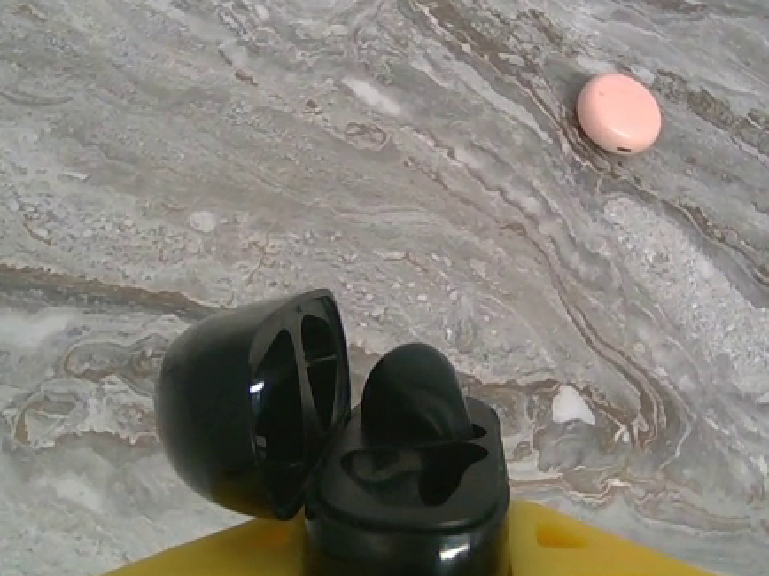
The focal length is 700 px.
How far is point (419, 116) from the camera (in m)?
0.36
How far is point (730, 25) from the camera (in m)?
0.49
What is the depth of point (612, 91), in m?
0.38
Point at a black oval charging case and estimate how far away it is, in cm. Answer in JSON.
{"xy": [396, 479], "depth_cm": 7.1}
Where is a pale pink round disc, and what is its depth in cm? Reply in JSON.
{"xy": [621, 116], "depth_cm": 37.9}
